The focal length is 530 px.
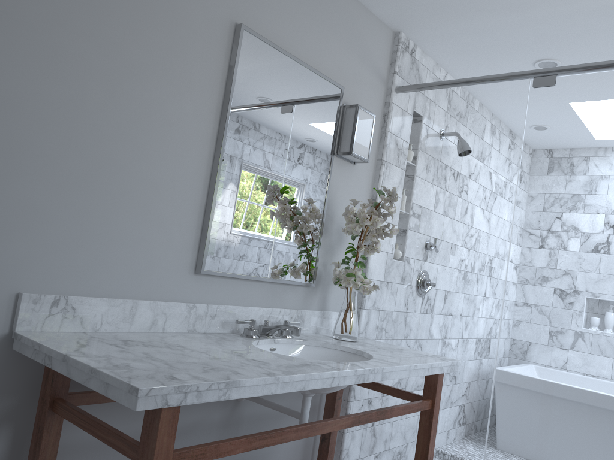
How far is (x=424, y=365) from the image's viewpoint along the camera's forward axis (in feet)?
6.86

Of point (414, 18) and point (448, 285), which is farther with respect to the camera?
point (448, 285)

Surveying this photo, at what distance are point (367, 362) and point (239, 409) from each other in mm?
647

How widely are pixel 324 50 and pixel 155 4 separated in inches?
36.2

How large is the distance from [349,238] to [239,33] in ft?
3.83

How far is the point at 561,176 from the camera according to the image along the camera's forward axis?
687 centimetres

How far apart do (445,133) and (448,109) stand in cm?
44

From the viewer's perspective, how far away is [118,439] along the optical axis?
1.30 metres

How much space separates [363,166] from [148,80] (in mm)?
1318

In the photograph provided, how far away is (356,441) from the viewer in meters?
5.07

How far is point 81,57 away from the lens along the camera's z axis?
161 cm

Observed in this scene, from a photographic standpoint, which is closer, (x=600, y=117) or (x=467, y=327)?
(x=467, y=327)

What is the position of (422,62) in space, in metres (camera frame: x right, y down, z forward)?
(0.68, -0.99, 3.13)

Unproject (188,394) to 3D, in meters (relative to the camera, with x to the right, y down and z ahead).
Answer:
(-0.27, 0.37, 1.21)

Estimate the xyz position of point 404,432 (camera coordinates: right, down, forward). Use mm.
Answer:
(937, 1953, 5115)

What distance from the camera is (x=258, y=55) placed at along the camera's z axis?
7.00 ft

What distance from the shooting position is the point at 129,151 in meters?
1.75

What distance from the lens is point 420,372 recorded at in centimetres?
208

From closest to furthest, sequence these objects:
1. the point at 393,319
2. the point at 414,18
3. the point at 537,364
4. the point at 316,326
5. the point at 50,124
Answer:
the point at 50,124 < the point at 316,326 < the point at 414,18 < the point at 393,319 < the point at 537,364

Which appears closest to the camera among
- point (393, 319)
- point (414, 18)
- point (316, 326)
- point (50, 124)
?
point (50, 124)

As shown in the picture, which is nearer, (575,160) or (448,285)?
(448,285)

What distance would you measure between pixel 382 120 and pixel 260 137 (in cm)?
98

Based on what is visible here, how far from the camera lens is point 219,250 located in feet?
6.71
